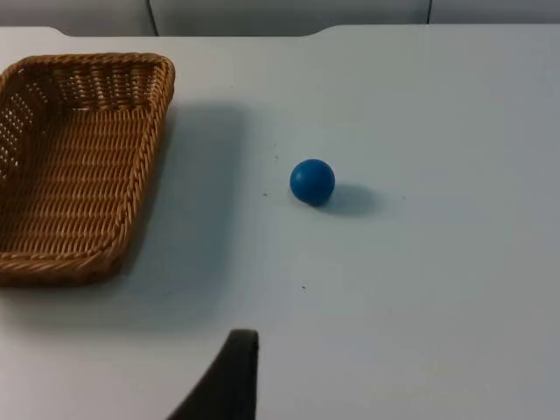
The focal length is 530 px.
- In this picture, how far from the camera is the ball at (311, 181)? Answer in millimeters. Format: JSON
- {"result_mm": 505}
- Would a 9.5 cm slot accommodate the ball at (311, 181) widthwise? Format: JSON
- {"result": true}
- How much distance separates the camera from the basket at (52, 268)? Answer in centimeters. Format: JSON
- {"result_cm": 44.7}
